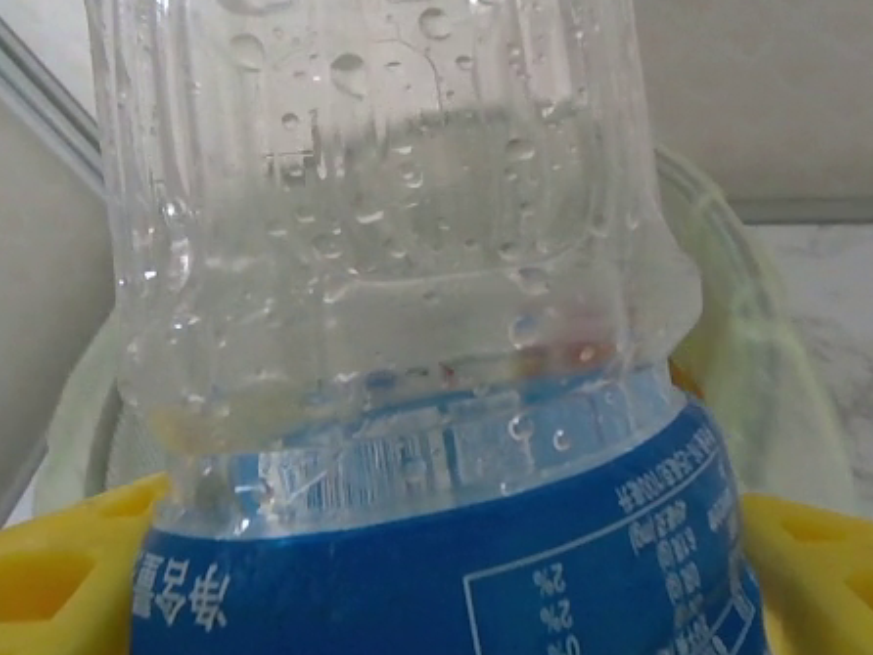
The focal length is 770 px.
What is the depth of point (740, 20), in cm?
50.7
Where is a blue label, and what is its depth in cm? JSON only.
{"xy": [605, 575], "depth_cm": 6.0}
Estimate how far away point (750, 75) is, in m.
0.542
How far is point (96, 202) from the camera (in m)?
0.847
